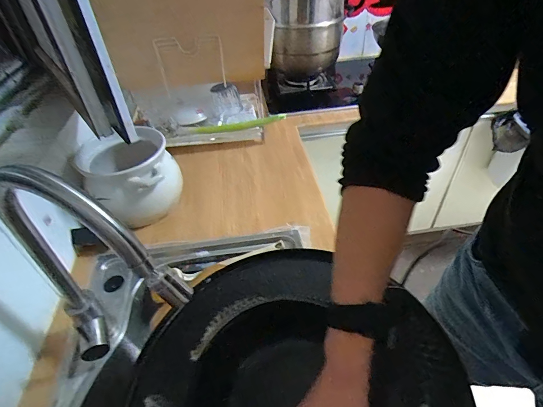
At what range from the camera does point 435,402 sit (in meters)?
0.362

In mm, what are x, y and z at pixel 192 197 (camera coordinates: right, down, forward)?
(-196, -14, 818)

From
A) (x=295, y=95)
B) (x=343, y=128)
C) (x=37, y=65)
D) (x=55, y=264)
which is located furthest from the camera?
(x=295, y=95)

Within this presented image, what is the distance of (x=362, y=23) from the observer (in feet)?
4.378

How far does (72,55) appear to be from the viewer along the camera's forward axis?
1.681 ft

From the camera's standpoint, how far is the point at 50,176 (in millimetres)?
296

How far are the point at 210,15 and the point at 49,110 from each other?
41.7 centimetres

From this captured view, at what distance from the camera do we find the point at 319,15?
3.287 ft

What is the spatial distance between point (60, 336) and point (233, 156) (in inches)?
22.51

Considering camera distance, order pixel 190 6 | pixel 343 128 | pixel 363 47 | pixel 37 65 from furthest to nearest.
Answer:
1. pixel 363 47
2. pixel 343 128
3. pixel 37 65
4. pixel 190 6

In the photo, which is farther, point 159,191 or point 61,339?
point 159,191

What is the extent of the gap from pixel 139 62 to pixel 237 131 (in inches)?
12.08

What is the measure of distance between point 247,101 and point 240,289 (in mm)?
727

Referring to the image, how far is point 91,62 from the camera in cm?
55.3

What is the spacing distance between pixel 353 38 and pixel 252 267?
47.16 inches

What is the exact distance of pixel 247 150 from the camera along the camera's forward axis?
94.2cm

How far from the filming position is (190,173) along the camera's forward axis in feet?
2.857

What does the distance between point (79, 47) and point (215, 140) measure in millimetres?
446

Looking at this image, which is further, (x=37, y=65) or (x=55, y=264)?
(x=37, y=65)

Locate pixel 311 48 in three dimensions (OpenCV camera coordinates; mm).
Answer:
(126, -494, 1050)

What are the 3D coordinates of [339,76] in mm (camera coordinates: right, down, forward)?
(299, -556, 1439)

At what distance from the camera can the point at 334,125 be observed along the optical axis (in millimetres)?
1066
